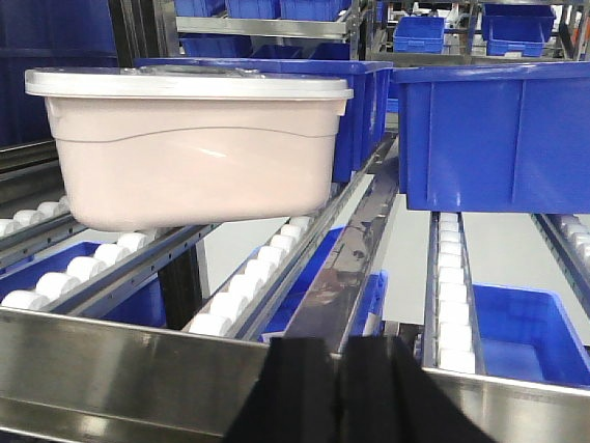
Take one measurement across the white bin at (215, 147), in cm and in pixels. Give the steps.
Physical size ≈ 27.0 cm
Endpoints: (59, 151), (334, 144)
Size in the image = √((334 - 59)² + (151 - 144)²) = 275 px
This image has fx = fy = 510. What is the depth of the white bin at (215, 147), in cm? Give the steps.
Distance from the camera = focal length × physical size / size in the image = 510 × 27.0 / 275 = 50.1 cm
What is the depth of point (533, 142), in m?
0.599
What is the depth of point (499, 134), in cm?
60.2
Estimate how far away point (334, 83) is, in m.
0.525
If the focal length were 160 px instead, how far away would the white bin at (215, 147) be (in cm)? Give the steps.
Distance from the camera = focal length × physical size / size in the image = 160 × 27.0 / 275 = 15.7 cm
